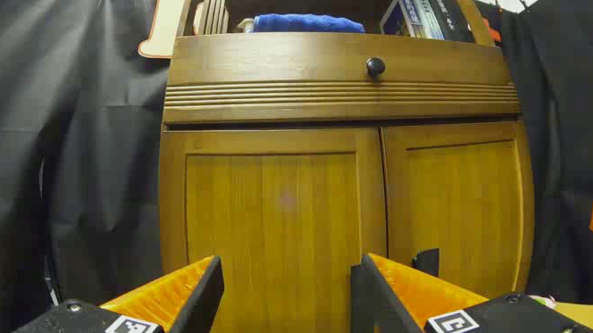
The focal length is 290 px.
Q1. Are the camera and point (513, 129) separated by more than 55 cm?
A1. No

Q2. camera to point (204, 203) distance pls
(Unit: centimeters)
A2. 31.2 cm or so.

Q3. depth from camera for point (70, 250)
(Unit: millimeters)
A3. 493 mm or so.

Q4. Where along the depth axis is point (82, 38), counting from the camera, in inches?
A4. 21.5 in from the camera.

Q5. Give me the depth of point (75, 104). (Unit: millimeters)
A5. Roughly 538 mm from the viewpoint.

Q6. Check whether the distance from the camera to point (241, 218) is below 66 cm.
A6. Yes

